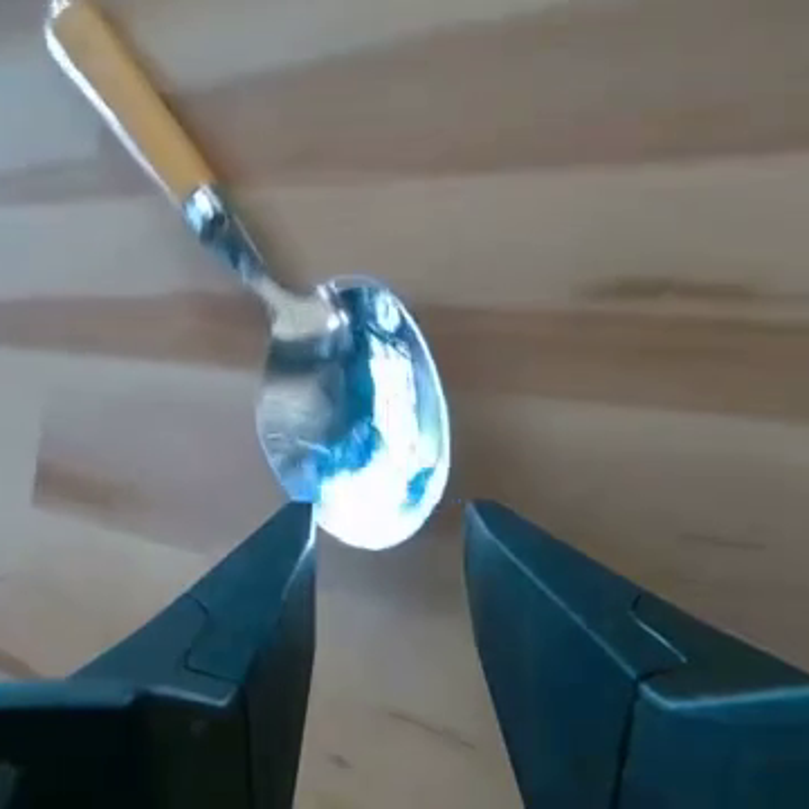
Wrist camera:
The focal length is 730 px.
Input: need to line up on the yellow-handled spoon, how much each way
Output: left by 0.2 inches / up by 0.0 inches
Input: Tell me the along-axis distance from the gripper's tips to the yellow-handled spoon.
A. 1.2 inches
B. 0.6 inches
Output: A
